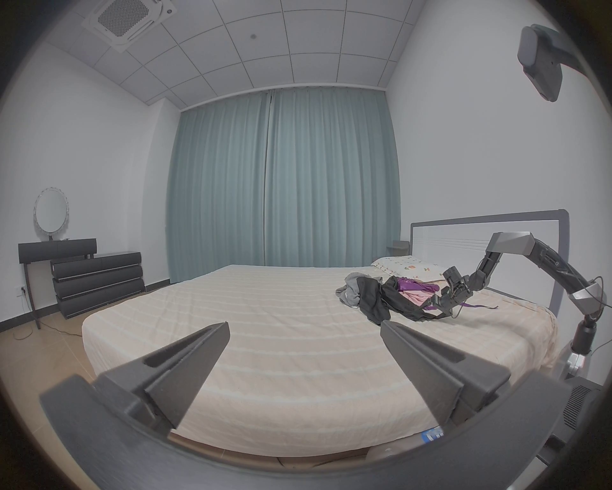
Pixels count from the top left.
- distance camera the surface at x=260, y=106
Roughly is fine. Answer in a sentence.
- Measured from the camera, the surface at x=260, y=106 is 1.87 m away.
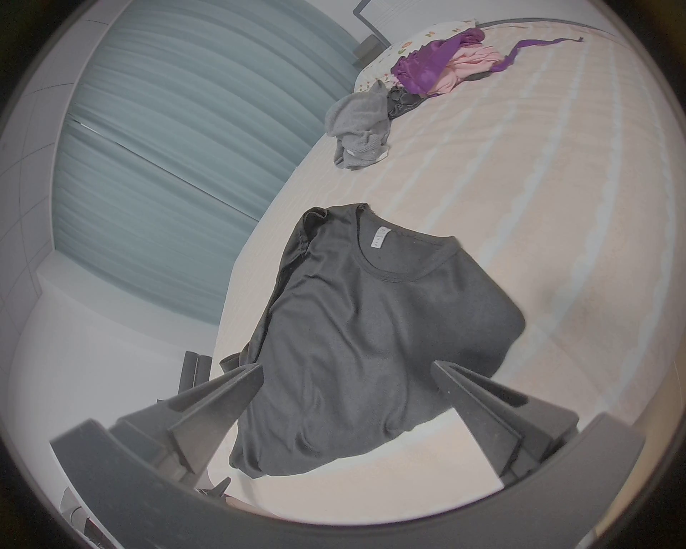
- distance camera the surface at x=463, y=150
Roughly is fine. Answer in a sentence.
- Measured from the camera, the surface at x=463, y=150 is 0.19 m away.
